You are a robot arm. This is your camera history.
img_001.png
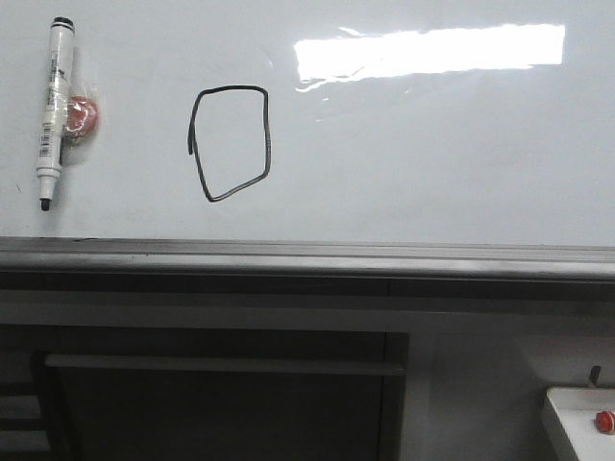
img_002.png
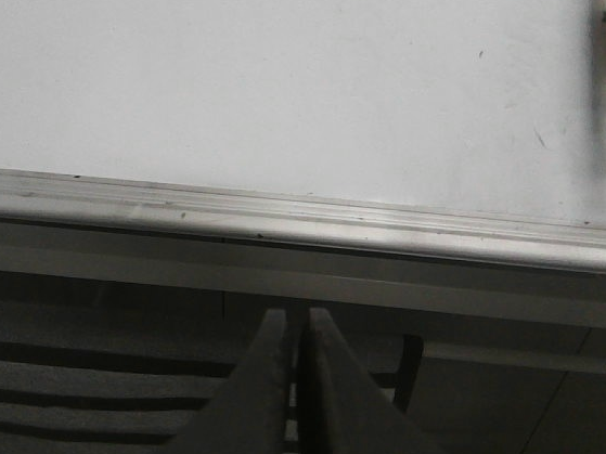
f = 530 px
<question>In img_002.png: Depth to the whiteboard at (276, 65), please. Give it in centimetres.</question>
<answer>The camera is separated from the whiteboard at (276, 65) by 22.4 cm.</answer>
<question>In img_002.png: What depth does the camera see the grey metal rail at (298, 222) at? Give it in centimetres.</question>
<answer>The range from the camera to the grey metal rail at (298, 222) is 22.6 cm.</answer>
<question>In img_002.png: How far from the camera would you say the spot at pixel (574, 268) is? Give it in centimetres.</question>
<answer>The distance from the camera to the spot at pixel (574, 268) is 22.4 cm.</answer>
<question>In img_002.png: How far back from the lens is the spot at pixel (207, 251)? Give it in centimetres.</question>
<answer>The range from the camera to the spot at pixel (207, 251) is 22.8 cm.</answer>
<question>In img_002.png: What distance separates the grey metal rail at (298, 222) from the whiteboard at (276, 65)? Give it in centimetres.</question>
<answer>As the crow flies, the grey metal rail at (298, 222) to the whiteboard at (276, 65) is 6.8 cm.</answer>
